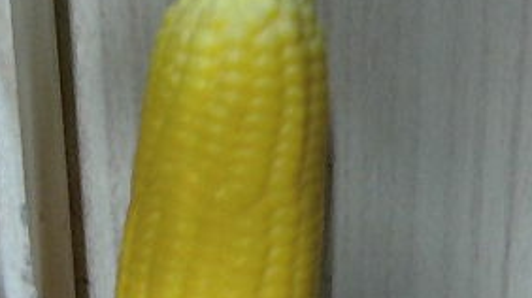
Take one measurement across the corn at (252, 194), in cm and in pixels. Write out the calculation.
True size ≈ 4.7 cm
Endpoints: (133, 179), (327, 204)
Size in the image = √((327 - 133)² + (204 - 179)²) = 196 px
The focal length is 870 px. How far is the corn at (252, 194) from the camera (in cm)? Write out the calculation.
Distance = focal length × true size / size in the image = 870 × 4.7 / 196 = 20.9 cm
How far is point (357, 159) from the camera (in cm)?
24.1
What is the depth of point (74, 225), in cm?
23.3
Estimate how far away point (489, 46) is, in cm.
22.5
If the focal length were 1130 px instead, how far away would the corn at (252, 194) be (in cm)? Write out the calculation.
Distance = focal length × true size / size in the image = 1130 × 4.7 / 196 = 27.1 cm
